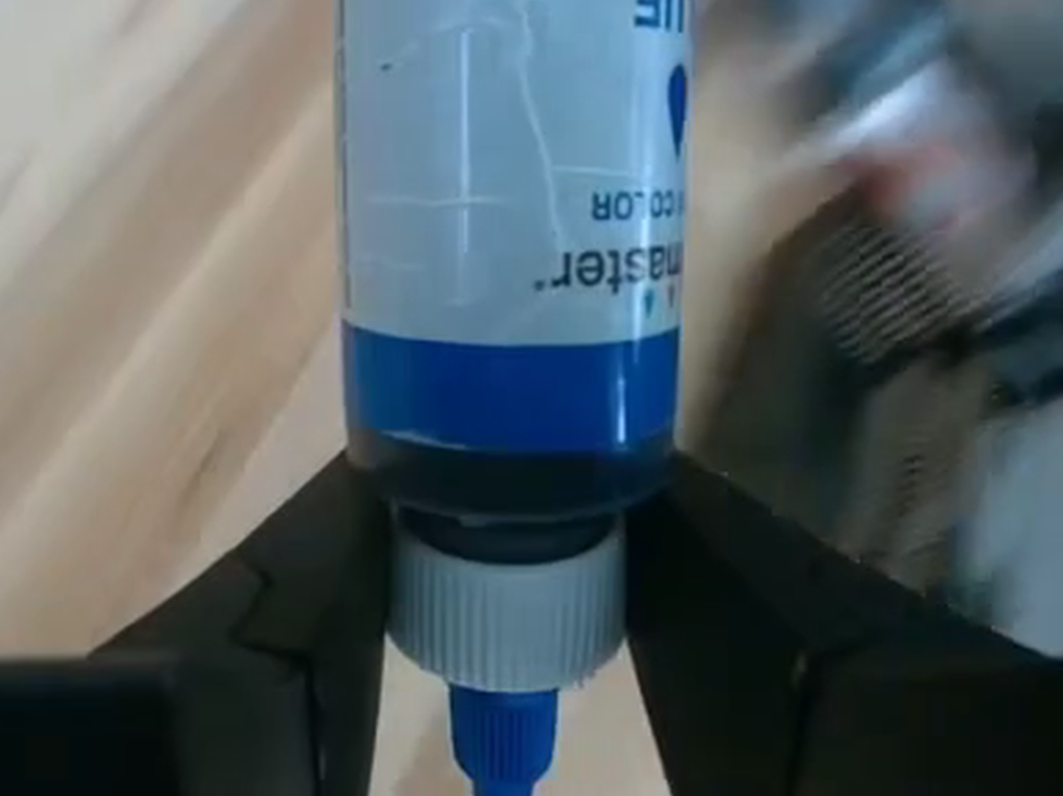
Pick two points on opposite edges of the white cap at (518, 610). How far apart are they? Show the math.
Physical size ≈ 2.2 cm
Edge pixels: (393, 614), (621, 608)
Size in pixels = √((621 - 393)² + (614 - 608)²) = 228 px
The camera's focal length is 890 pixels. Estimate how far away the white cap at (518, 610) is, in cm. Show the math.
Depth = focal length · physical size / size in pixels = 890 · 2.2 / 228 = 8.6 cm
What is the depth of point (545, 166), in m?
0.071
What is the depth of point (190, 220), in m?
0.254
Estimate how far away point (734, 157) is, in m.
0.396
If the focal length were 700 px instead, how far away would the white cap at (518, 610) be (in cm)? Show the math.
Depth = focal length · physical size / size in pixels = 700 · 2.2 / 228 = 6.8 cm
